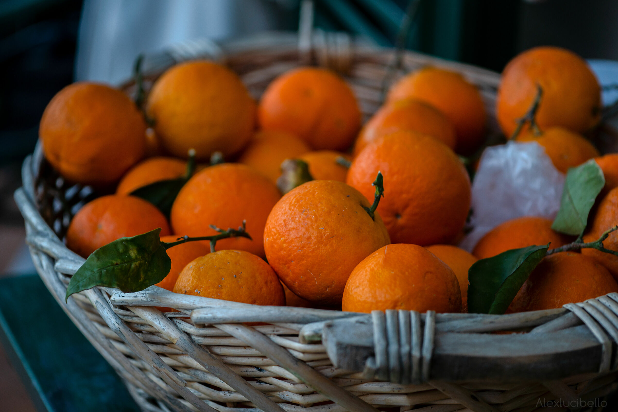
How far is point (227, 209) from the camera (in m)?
0.942
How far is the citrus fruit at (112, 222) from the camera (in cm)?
97.0
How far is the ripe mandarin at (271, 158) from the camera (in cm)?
106.0
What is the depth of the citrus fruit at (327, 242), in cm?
89.5
